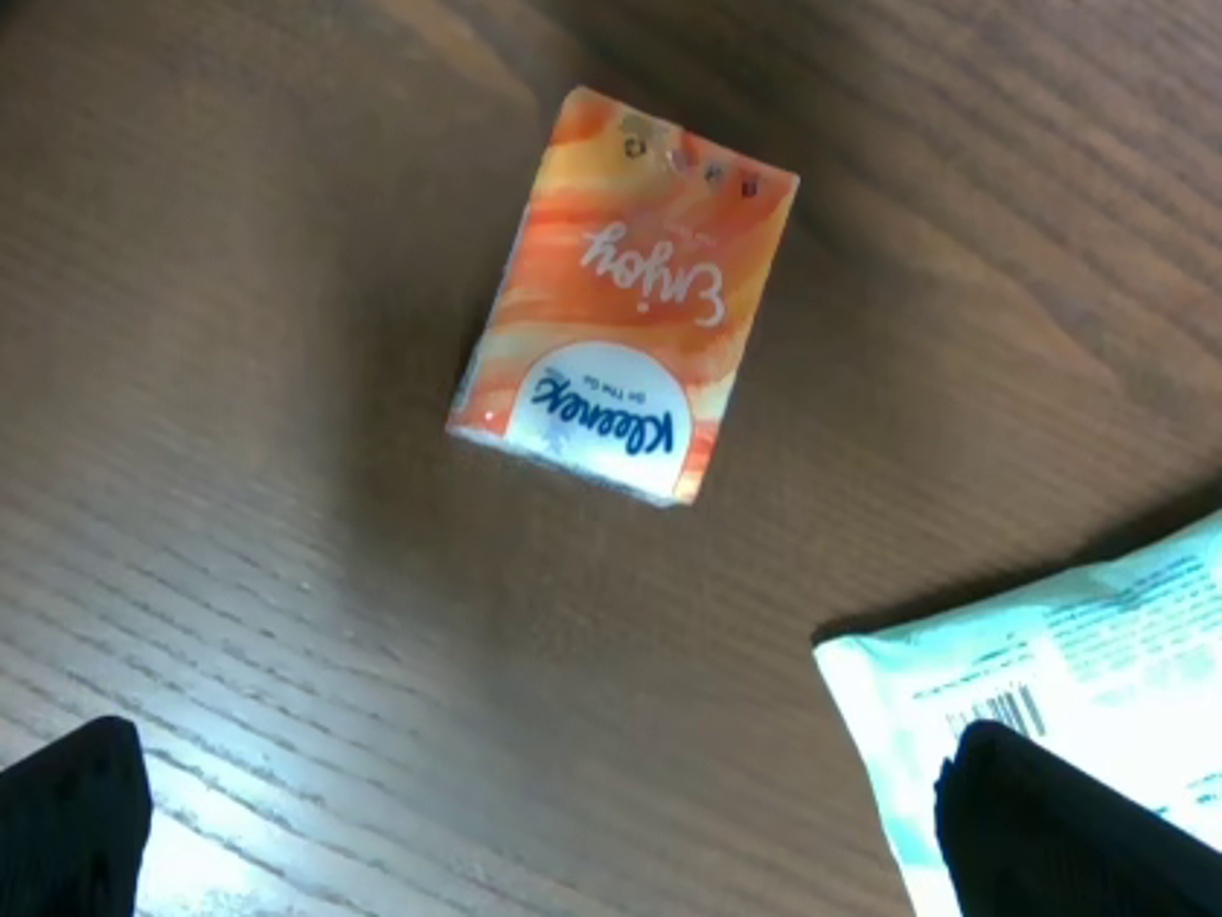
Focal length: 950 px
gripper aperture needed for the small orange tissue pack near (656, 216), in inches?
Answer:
2.0 in
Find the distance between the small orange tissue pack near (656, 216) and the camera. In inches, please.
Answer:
7.6 in
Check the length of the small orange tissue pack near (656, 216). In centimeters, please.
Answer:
7.5 cm
